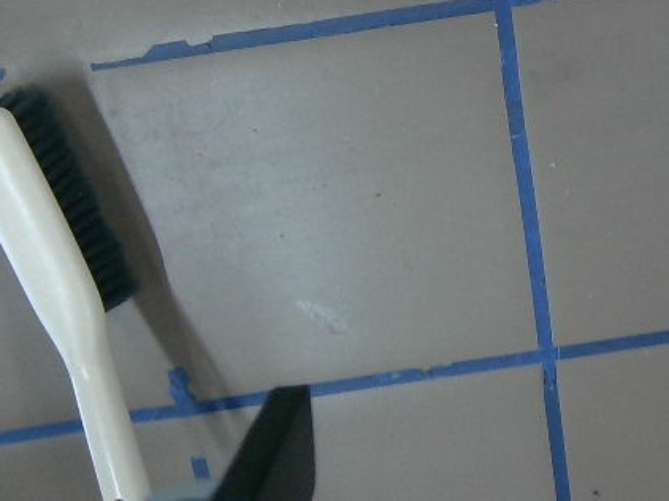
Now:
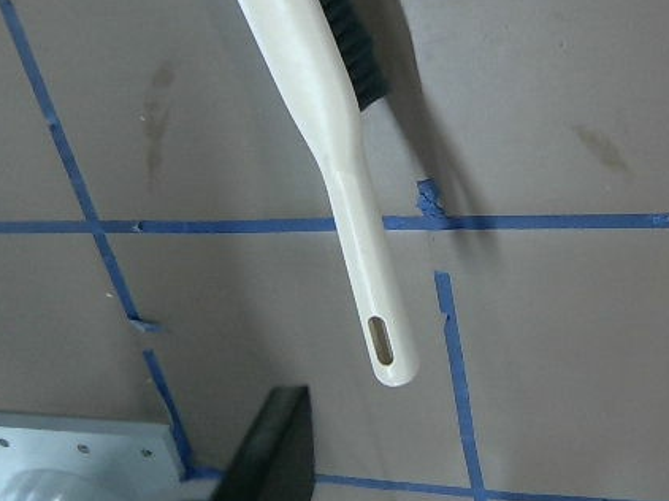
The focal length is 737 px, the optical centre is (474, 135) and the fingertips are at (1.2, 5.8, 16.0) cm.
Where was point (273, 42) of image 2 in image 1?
[21, 253]
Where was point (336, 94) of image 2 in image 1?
[80, 293]
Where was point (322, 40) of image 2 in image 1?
[66, 248]
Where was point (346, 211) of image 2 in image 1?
[91, 402]
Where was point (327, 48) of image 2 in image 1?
[71, 255]
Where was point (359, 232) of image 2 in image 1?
[103, 420]
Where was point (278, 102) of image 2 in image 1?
[27, 307]
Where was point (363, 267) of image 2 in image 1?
[107, 452]
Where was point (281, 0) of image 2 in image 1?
[28, 218]
